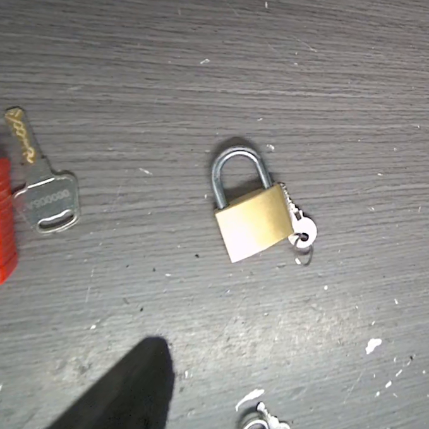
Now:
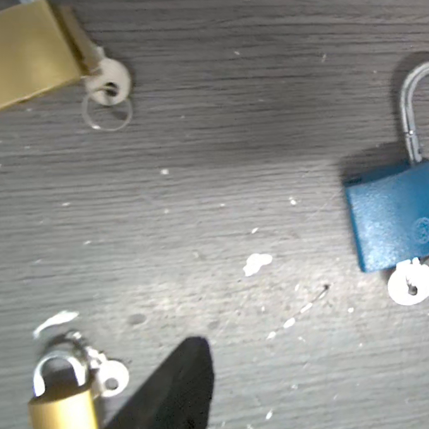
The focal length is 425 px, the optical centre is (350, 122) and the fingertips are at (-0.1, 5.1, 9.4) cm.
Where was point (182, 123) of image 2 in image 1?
[338, 255]
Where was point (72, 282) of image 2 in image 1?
[262, 368]
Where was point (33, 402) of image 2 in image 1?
out of view
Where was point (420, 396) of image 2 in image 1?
out of view
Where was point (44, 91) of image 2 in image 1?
[274, 243]
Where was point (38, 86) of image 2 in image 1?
[272, 241]
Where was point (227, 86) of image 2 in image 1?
[366, 229]
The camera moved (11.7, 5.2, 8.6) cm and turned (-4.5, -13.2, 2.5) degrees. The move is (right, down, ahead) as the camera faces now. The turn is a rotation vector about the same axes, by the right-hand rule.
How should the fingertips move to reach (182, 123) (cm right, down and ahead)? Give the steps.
Match in image 1: (338, 255)
Lens distortion: small
Without the rotation = (338, 255) rotated by (4.5, 13.2, -2.5) degrees = (441, 220)
Parallax in x = 441 − 182 = 259 px
Pixels from centre = 441 − 350 = 91 px
Depth = (focal length × move right − pixels from centre × move ahead) ÷ parallax = (425 × 11.7 − 91 × 8.6) ÷ 259 = (4972.5 − 782.6) ÷ 259 = 4189.9 ÷ 259 = 16.2 cm
Right of the camera = (x − centre x) × depth ÷ focal length = (182 − 350) × 16.2 ÷ 425 = -6.4 cm
Down from the camera = (y − centre y) × depth ÷ focal length = (123 − 122) × 16.2 ÷ 425 = 0.0 cm
Offset = (right, down, depth) − fingertips = (-6.4, 0.0, 16.2) − (-0.1, 5.1, 9.4) = (-6.3, -5.1, 6.8) cm
Between the fingers? no
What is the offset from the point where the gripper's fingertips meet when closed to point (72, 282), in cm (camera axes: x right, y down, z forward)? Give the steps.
Match in image 1: (262, 368)
Lens distortion: small
Without the rotation = (262, 368) rotated by (4.5, 13.2, -2.5) degrees = (372, 323)
Parallax in x = 372 − 72 = 300 px
Pixels from centre = 372 − 350 = 22 px
Depth = (focal length × move right − pixels from centre × move ahead) ÷ parallax = (425 × 11.7 − 22 × 8.6) ÷ 300 = (4972.5 − 189.2) ÷ 300 = 4783.3 ÷ 300 = 15.9 cm
Right of the camera ≈ -10.5 cm
Down from the camera ≈ 5.6 cm
Offset = (right, down, depth) − fingertips = (-10.5, 5.6, 15.9) − (-0.1, 5.1, 9.4) = (-10.4, 0.5, 6.5) cm
Between the fingers? no
